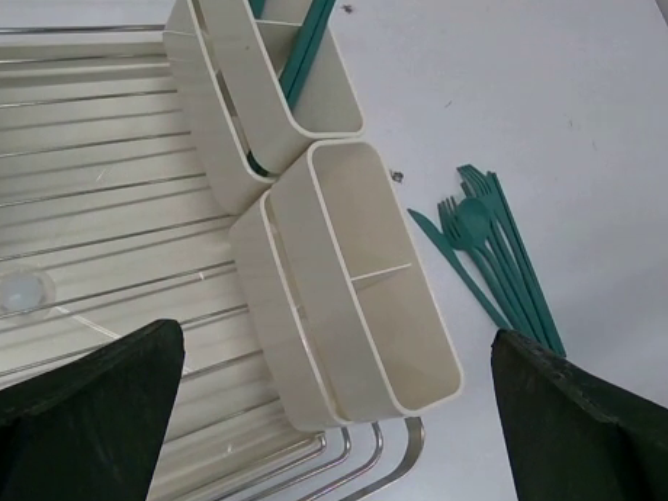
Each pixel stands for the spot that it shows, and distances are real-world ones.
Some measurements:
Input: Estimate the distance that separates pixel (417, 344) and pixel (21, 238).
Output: 24.7 cm
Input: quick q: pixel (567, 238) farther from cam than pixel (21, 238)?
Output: yes
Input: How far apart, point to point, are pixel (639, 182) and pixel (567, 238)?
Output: 15.9 cm
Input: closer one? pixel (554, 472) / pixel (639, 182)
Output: pixel (554, 472)
